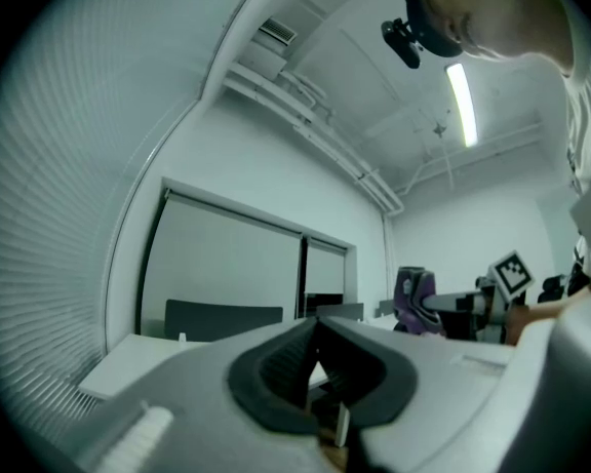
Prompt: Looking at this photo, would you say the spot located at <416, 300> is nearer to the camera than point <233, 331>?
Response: Yes.

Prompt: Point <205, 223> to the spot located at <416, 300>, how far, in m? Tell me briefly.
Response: They're about 1.35 m apart.

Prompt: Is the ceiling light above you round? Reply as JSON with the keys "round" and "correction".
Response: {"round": false, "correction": "The ceiling light is a long, narrow strip."}

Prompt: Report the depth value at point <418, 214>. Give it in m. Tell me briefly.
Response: 2.52 m from the camera.

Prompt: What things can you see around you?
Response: I can see black gripper fingers, a pale tabletop, a purple and black device, a square black-and-white marker, window blinds, ceiling pipes, a lit ceiling light and part of a person.

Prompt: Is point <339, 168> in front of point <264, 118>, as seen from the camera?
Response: No.

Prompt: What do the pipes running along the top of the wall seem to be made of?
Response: Painted metal, it seems

